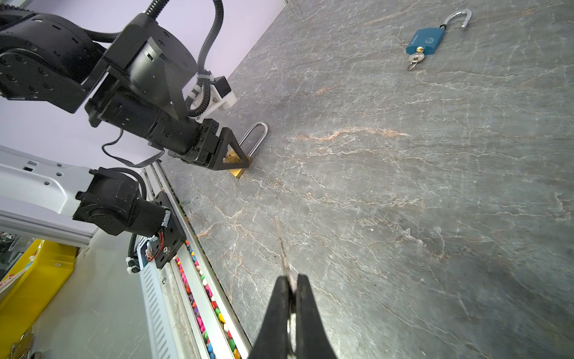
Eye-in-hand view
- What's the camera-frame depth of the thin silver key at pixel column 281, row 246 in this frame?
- Approximately 10.6in
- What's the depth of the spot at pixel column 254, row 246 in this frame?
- Approximately 11.5in
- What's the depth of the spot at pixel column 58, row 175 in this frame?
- Approximately 12.1in
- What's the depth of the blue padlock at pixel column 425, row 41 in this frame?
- Approximately 11.4in
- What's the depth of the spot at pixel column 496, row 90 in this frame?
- Approximately 8.8in
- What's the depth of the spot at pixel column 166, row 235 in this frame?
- Approximately 15.9in
